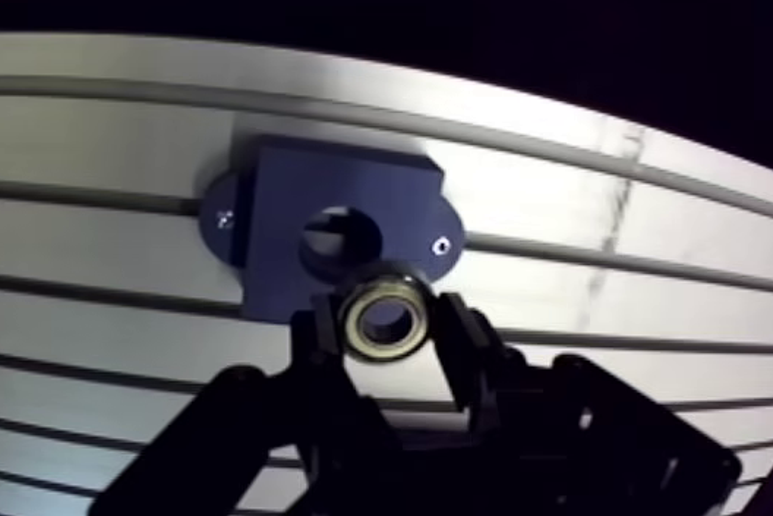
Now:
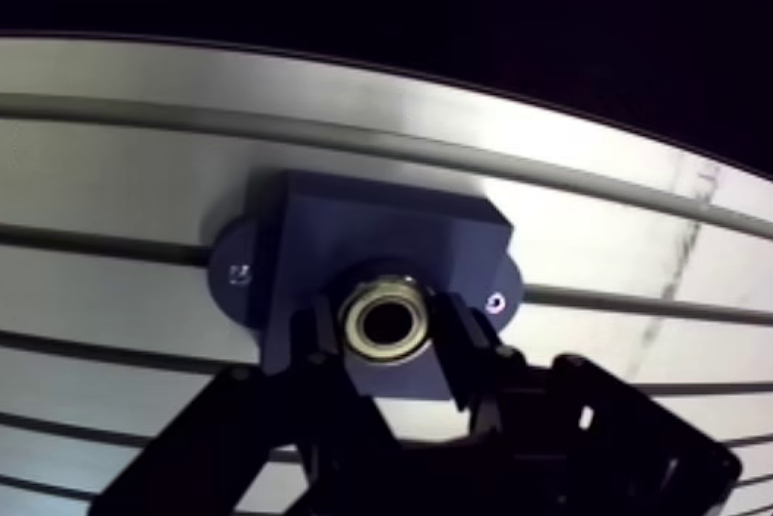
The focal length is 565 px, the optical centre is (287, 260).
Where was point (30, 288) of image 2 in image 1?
[53, 238]
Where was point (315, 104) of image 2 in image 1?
[284, 82]
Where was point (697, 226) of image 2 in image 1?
[629, 184]
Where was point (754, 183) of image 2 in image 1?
[683, 146]
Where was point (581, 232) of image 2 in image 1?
[517, 186]
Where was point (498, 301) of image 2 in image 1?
[443, 245]
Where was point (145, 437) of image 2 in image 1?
[147, 378]
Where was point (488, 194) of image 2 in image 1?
[429, 153]
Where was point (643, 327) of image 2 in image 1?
[588, 278]
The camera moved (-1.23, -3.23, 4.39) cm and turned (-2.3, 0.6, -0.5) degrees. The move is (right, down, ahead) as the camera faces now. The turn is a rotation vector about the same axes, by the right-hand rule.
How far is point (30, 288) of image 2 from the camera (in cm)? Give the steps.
Match in image 1: (53, 238)
Lens distortion: too large to triangulate
Depth by eye: about 20.5 cm
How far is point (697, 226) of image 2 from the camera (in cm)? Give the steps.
Match in image 1: (629, 184)
Lens distortion: too large to triangulate
Depth by eye: about 20.3 cm
